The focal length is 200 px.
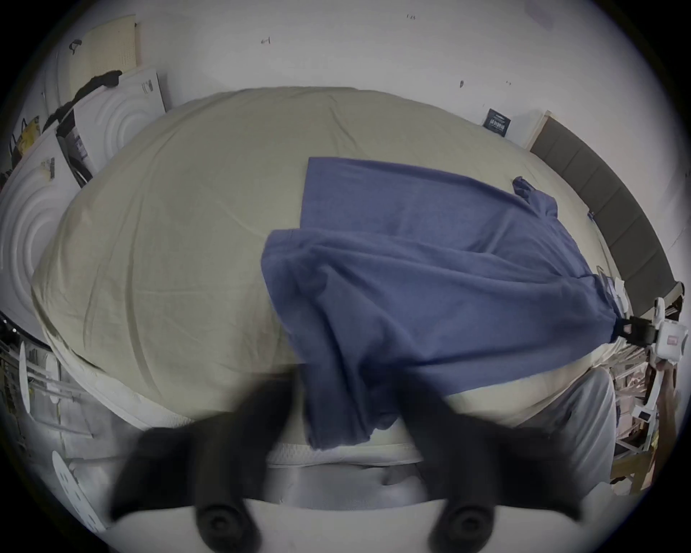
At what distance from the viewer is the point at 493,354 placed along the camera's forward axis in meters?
0.156

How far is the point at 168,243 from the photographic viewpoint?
18.3 centimetres

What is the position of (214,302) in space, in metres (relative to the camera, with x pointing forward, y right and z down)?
(0.160, -0.119, 0.023)

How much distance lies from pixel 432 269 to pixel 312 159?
233mm

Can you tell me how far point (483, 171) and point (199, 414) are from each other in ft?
1.968

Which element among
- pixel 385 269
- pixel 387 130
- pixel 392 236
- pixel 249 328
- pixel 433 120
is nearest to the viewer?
pixel 249 328

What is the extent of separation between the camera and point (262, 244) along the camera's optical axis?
194 mm

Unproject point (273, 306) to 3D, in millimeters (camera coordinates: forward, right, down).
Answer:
(162, -60, 24)

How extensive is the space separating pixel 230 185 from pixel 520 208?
477mm

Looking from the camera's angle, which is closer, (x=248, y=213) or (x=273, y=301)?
(x=273, y=301)

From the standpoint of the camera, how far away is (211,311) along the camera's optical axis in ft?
0.509

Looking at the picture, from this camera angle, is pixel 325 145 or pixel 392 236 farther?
pixel 325 145

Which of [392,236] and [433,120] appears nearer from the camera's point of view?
[392,236]

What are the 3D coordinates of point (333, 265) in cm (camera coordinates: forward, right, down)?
(17.9, -1.1, -1.0)

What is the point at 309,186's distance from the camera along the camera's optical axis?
241 mm

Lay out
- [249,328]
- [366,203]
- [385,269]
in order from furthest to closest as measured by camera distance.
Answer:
[366,203] → [385,269] → [249,328]

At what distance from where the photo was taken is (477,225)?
231mm

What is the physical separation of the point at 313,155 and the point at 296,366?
0.958 ft

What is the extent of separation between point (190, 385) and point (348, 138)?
422 mm

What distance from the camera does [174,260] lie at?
6.84 inches

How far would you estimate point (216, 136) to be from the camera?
31.3cm

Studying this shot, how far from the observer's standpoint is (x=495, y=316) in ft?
0.561

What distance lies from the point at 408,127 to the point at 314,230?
434 millimetres
